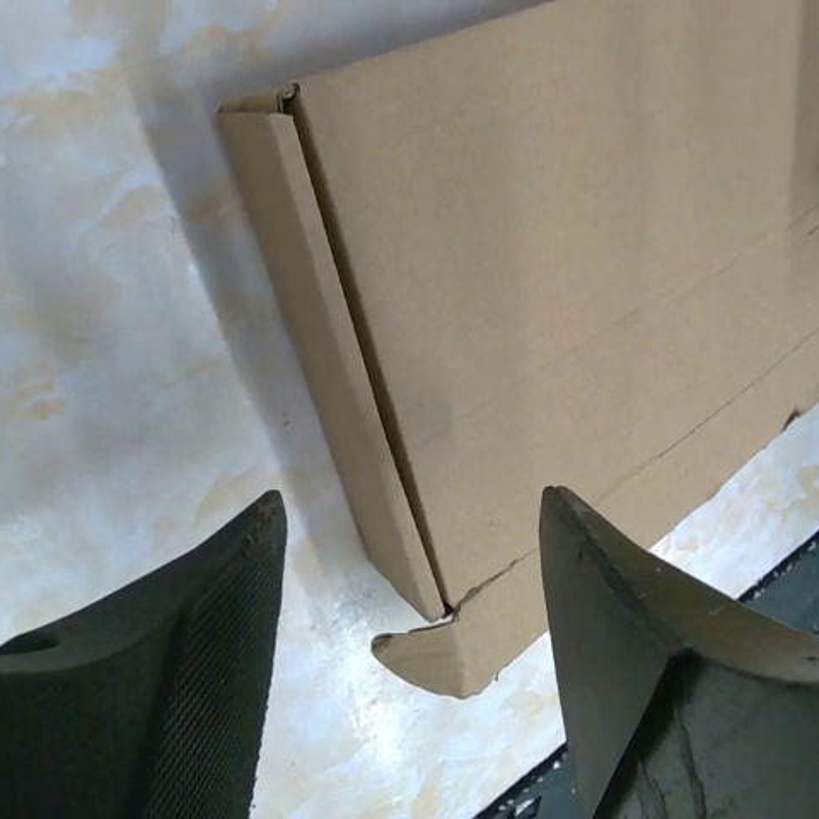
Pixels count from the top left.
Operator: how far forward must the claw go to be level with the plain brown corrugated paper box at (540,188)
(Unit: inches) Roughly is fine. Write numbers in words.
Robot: Three inches
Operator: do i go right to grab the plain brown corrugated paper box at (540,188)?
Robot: Yes
